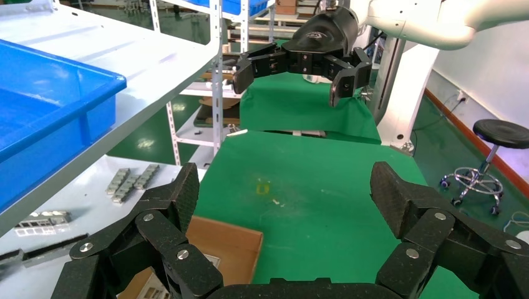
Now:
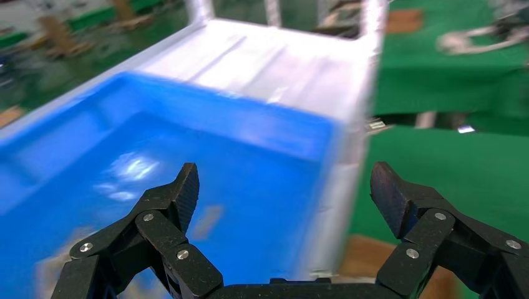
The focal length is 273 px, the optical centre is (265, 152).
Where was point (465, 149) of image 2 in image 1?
[305, 149]
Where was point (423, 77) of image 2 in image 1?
[290, 99]
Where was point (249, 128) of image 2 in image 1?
[49, 89]
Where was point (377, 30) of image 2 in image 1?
[216, 34]
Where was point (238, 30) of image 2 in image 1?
[89, 20]
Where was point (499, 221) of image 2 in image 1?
[318, 202]
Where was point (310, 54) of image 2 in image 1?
[157, 48]
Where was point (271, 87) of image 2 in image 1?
[100, 66]
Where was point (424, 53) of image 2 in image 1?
[292, 79]
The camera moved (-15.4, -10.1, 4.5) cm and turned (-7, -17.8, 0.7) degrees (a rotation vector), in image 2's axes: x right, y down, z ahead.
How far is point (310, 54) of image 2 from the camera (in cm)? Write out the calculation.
Match in image 1: (157, 48)
Lens distortion: small
With the camera's turn undone = (157, 48) rotated by (7, 17.8, -0.7) degrees = (242, 18)
Shift in x = 242 - 310 = -68 px
Pixels from centre = 242 - 265 = -23 px
Depth = (focal length · move right - pixels from centre · move ahead) / shift = (273 · (-15.4) - (-23) · 4.5) / (-68) = (-4204.2 - (-103.5)) / (-68) = -4100.7 / (-68) = 60.3 cm
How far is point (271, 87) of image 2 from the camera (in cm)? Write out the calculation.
Match in image 1: (100, 66)
Lens distortion: small
With the camera's turn undone = (100, 66) rotated by (7, 17.8, -0.7) degrees = (195, 42)
Shift in x = 195 - 271 = -76 px
Pixels from centre = 195 - 265 = -70 px
Depth = (focal length · move right - pixels from centre · move ahead) / shift = (273 · (-15.4) - (-70) · 4.5) / (-76) = (-4204.2 - (-315)) / (-76) = -3889.2 / (-76) = 51.2 cm
